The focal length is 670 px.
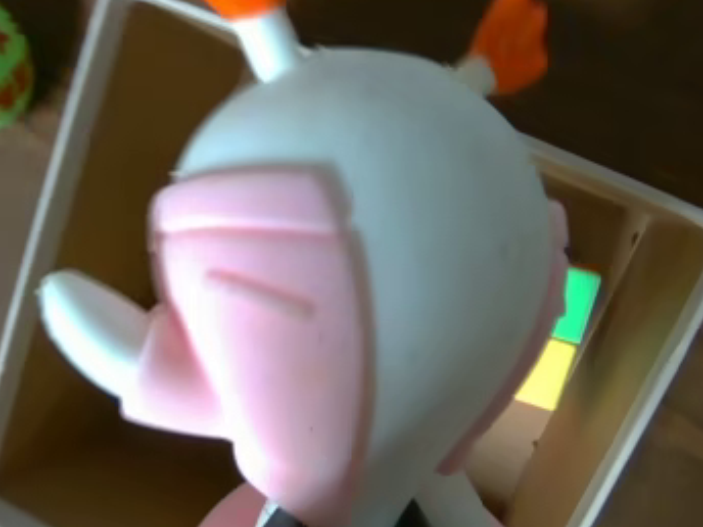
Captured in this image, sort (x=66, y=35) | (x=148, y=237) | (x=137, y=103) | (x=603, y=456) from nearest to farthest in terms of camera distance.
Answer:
(x=603, y=456), (x=137, y=103), (x=148, y=237), (x=66, y=35)

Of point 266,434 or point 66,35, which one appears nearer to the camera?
point 266,434

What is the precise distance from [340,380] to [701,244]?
0.141 meters

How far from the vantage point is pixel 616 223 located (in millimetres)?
263

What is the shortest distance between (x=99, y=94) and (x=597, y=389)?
0.609 ft

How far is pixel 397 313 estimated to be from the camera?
75 mm

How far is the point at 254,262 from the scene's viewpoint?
0.255ft

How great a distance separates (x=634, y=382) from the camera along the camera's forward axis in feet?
0.604

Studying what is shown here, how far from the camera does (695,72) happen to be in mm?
253

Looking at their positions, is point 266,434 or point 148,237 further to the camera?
point 148,237

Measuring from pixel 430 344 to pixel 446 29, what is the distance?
22.3 centimetres

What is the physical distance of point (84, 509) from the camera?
0.248 meters

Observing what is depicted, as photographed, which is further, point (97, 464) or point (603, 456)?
point (97, 464)

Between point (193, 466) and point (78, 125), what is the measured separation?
6.97 inches

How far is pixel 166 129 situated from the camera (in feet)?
0.797

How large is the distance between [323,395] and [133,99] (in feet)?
0.567

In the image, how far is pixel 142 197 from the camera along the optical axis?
0.809 feet

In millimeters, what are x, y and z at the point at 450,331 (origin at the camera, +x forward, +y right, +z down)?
(77, 12, 8)

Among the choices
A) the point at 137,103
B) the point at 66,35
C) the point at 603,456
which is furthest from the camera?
the point at 66,35

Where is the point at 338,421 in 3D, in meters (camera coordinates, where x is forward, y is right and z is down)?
(0.076, -0.001, 0.018)

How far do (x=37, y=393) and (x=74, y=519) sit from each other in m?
0.051

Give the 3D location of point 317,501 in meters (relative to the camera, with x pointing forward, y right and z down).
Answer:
(0.077, -0.004, 0.028)

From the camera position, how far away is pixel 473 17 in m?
0.270
